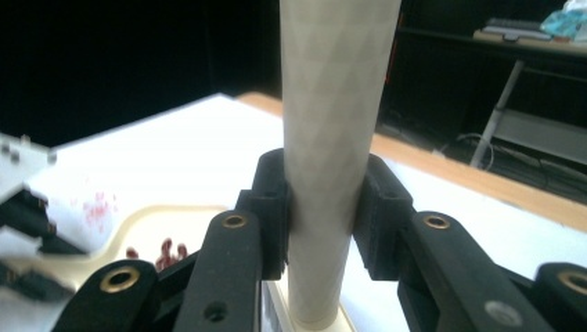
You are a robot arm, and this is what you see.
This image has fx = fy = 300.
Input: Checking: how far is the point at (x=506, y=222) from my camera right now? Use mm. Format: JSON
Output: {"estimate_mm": 341}
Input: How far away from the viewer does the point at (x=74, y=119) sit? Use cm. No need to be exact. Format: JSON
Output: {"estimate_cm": 100}
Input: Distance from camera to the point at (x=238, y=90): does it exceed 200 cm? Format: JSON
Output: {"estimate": false}
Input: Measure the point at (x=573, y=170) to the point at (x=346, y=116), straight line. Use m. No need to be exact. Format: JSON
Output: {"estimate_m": 2.03}
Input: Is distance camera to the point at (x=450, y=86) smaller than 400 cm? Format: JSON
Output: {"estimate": true}
